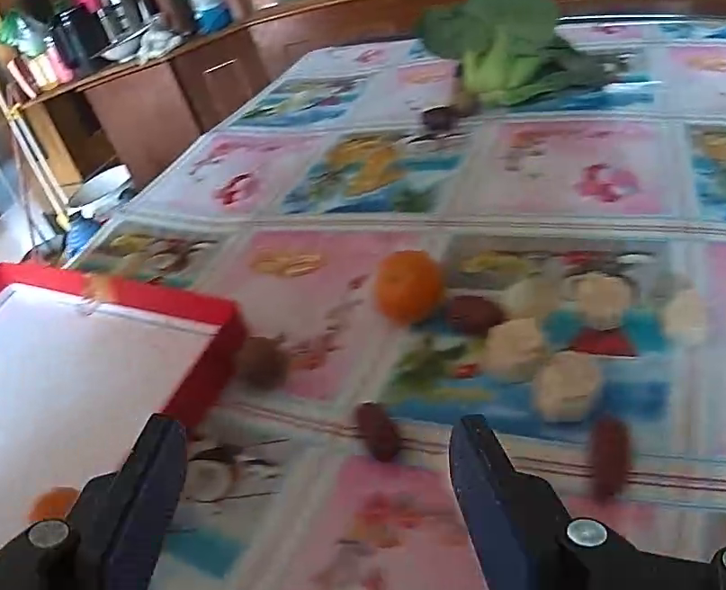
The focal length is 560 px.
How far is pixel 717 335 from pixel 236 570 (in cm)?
21.4

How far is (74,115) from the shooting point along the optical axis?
1814mm

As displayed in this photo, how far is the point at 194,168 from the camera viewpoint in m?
0.47

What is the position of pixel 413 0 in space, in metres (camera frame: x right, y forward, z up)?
(0.126, 1.139, 0.670)

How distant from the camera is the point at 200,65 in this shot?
1.35 metres

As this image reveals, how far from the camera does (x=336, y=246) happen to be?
326 mm

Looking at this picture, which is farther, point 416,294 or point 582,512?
point 416,294

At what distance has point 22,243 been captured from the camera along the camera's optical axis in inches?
99.67

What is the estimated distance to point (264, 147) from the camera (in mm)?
478

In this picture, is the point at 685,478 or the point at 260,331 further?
the point at 260,331

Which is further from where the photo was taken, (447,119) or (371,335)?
(447,119)

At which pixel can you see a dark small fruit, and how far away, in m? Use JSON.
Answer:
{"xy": [440, 116], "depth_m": 0.404}

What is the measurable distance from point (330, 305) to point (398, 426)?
0.331 feet

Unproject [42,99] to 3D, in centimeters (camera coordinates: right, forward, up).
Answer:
(-107.6, 156.9, 66.4)

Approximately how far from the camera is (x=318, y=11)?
1.24 m

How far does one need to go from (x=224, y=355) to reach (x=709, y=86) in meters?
0.41

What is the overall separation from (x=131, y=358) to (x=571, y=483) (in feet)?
0.76

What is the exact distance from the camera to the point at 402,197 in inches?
13.77
